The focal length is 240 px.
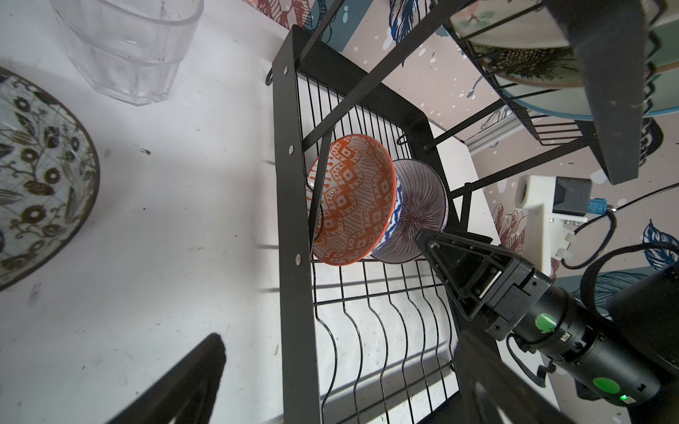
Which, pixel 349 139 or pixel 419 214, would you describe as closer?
pixel 349 139

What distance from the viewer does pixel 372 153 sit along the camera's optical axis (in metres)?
0.233

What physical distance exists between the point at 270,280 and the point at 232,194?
8.6cm

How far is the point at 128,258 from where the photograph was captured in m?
0.169

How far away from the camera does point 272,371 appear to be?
0.663ft

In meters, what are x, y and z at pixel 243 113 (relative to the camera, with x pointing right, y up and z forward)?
(-0.107, 0.099, 0.272)

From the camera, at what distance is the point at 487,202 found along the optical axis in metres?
0.763

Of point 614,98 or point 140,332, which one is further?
point 140,332

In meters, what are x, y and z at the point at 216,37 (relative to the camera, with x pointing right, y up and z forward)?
(-0.145, 0.189, 0.285)

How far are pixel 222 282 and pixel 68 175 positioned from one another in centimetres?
11.6

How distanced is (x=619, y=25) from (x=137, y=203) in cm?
27.4

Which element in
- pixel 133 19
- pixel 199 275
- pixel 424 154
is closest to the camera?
pixel 133 19

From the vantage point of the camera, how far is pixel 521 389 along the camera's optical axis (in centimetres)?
6.2

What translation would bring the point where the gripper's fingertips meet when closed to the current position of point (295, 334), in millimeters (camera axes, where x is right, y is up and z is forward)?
(-31, -36, 80)

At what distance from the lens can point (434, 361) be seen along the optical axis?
0.322 metres

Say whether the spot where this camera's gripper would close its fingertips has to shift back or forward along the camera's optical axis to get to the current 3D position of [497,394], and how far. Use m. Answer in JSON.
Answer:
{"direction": "back", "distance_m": 0.027}

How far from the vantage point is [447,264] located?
9.06 inches

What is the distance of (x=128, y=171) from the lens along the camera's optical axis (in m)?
0.186

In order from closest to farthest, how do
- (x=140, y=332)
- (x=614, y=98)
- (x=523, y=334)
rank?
(x=614, y=98) → (x=140, y=332) → (x=523, y=334)

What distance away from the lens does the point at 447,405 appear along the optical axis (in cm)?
29.0

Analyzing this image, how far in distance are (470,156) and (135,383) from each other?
0.855 m

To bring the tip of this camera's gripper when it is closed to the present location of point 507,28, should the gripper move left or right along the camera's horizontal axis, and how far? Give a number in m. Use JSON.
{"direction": "right", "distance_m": 0.092}

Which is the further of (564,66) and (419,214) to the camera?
(419,214)

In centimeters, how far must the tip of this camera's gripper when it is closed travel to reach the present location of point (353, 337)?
18.4

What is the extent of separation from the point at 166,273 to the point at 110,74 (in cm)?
14.3

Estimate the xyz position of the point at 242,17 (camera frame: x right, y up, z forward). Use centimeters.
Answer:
(-13.0, 24.0, 32.5)

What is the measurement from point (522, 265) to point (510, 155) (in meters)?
0.682
